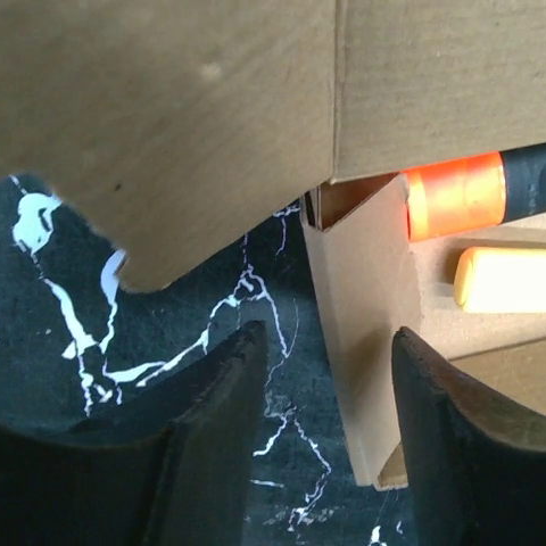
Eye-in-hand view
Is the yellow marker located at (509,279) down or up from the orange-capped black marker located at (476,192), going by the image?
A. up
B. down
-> B
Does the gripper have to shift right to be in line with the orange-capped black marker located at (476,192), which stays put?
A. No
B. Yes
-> B
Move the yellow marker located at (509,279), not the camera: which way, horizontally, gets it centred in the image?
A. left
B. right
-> A
